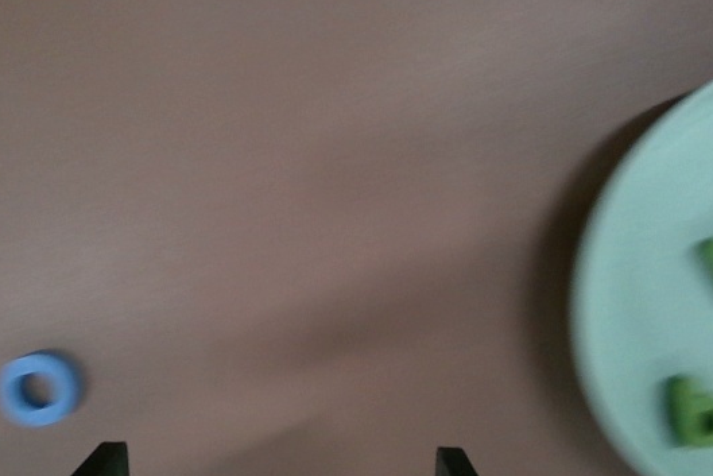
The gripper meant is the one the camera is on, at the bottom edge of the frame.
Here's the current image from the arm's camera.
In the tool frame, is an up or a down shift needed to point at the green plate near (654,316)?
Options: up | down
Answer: up
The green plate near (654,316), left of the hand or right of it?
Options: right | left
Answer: right
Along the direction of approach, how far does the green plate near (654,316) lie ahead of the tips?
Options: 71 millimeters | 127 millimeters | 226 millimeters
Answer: 71 millimeters
